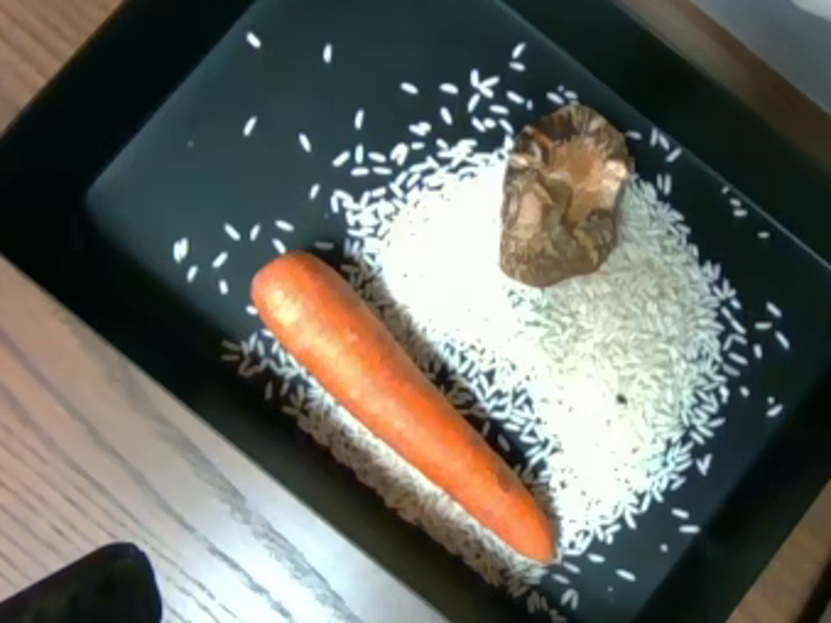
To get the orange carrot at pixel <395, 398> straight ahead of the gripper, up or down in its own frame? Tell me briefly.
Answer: You'd move down.
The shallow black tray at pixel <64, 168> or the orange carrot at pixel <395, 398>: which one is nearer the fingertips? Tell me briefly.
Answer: closer: the orange carrot
